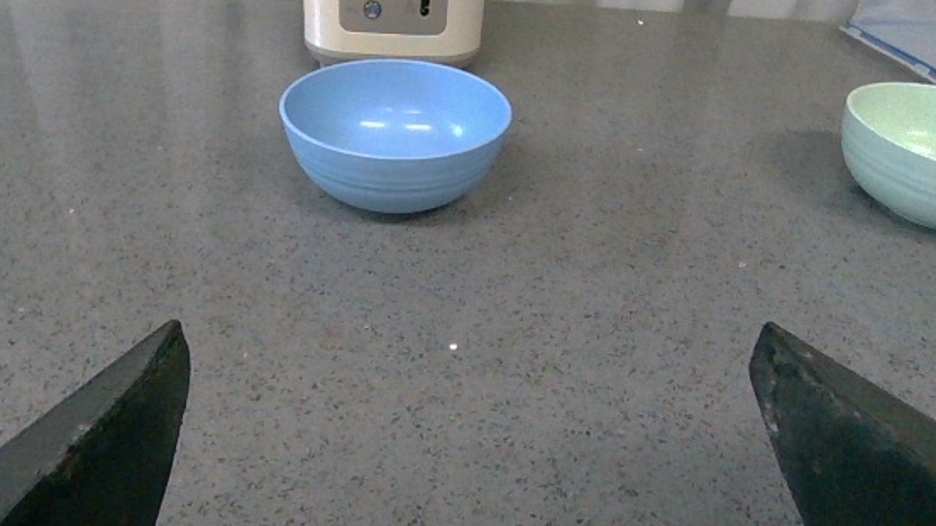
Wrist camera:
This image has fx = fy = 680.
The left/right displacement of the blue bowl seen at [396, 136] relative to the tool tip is 0.011m to the left.
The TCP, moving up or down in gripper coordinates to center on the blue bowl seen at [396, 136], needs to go 0.119m down.
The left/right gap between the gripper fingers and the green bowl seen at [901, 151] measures 0.276m to the right.
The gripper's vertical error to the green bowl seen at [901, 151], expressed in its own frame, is 0.094m down.
